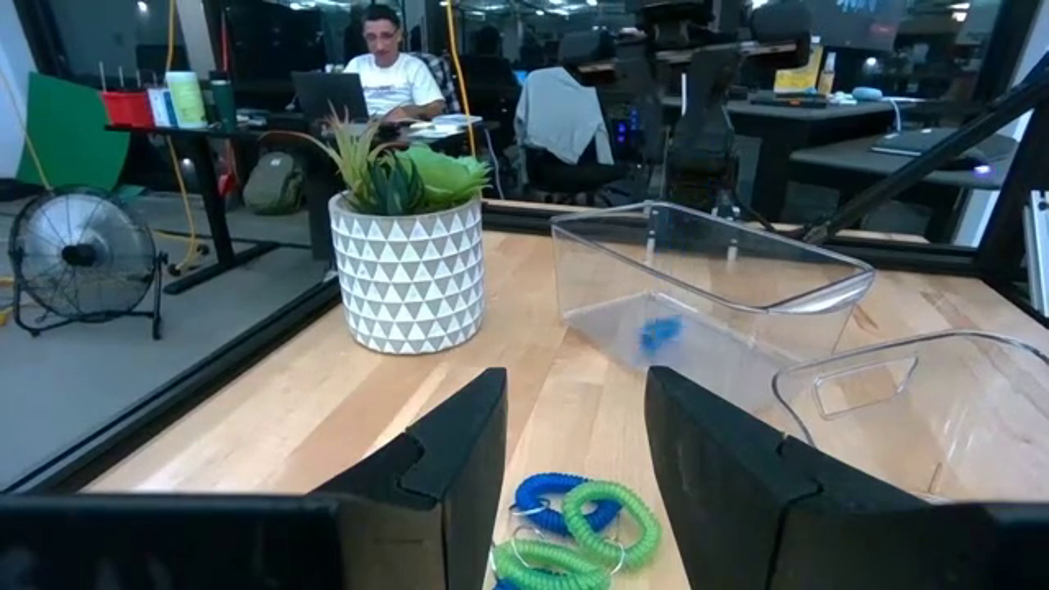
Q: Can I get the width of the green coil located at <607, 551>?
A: ~2.1 inches
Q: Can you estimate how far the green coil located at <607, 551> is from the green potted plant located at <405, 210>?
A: ~11.3 inches
